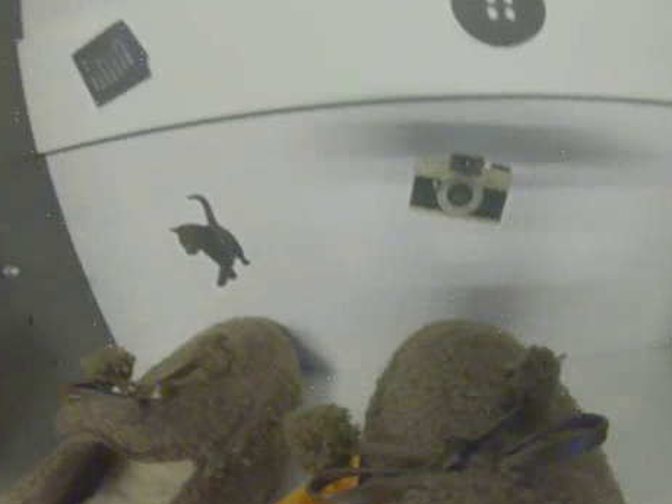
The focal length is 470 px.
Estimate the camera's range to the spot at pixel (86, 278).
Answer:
The distance from the camera to the spot at pixel (86, 278) is 10.1 inches.
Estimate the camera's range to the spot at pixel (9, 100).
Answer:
The distance from the camera to the spot at pixel (9, 100) is 7.4 inches.
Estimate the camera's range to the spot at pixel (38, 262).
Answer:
The distance from the camera to the spot at pixel (38, 262) is 8.6 inches.
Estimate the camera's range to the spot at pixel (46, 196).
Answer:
The distance from the camera to the spot at pixel (46, 196) is 8.8 inches.
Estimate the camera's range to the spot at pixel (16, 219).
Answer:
The distance from the camera to the spot at pixel (16, 219) is 8.0 inches.
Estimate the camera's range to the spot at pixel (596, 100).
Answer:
The distance from the camera to the spot at pixel (596, 100) is 6.6 inches.
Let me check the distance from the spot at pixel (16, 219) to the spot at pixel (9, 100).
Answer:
The direct distance between the spot at pixel (16, 219) and the spot at pixel (9, 100) works out to 2.9 inches.
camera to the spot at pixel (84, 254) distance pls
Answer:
The spot at pixel (84, 254) sits 9.8 inches from the camera.
